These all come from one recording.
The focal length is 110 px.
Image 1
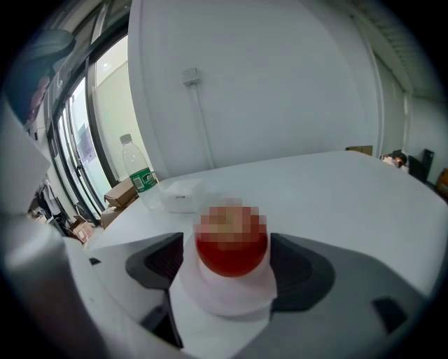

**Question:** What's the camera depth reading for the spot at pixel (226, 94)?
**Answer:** The depth is 444 mm.

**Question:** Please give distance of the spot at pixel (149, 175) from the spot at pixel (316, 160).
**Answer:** Around 624 mm, point to point.

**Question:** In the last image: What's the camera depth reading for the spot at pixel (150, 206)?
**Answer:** I'd estimate 279 mm.

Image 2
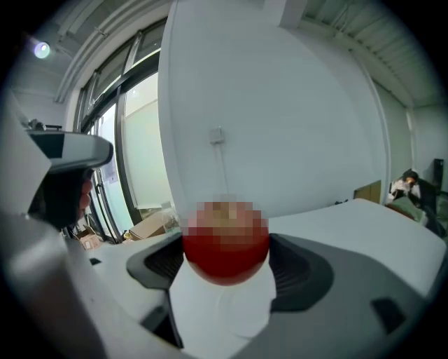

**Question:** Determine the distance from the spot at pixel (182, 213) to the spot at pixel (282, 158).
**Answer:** It comes to 727 mm.

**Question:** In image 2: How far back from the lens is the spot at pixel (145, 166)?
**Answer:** Around 1033 mm.

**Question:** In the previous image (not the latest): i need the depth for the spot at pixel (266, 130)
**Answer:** About 518 mm from the camera.

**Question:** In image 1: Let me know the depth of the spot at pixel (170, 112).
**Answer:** 470 mm, roughly.

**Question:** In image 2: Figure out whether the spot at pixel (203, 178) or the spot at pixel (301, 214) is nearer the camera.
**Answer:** That's the spot at pixel (301, 214).

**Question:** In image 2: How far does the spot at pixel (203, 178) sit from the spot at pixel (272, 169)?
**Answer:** Roughly 415 mm.

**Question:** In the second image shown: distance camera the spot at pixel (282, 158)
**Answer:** 573 mm, roughly.

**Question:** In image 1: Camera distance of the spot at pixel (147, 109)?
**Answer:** 438 mm from the camera.

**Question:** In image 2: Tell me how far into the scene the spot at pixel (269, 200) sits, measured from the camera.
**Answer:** About 615 mm.

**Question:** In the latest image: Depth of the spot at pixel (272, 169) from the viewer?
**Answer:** Its depth is about 588 mm.

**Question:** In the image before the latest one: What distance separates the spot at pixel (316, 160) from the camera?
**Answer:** About 372 mm from the camera.

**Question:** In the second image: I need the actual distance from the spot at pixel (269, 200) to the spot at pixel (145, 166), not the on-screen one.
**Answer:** I'd say 1275 mm.

